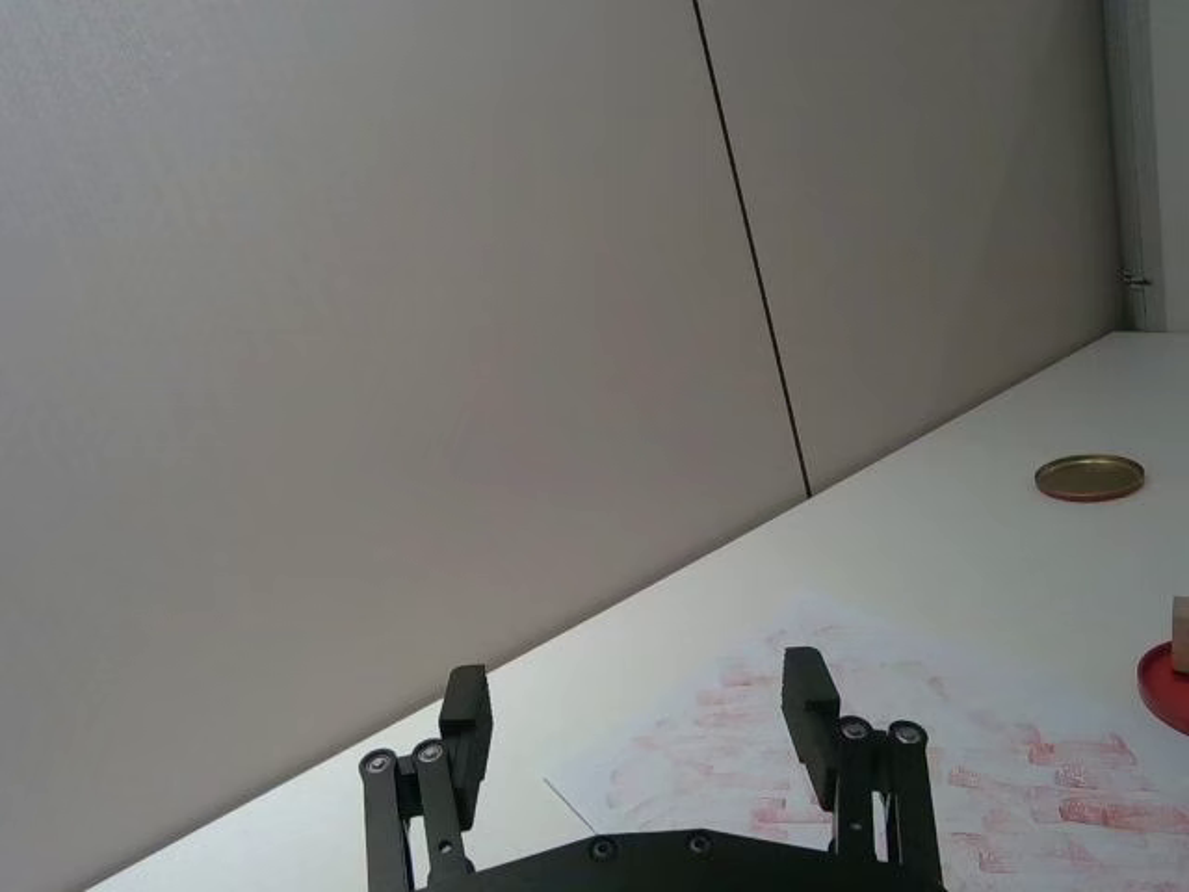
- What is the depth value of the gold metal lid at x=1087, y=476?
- 51.7 cm
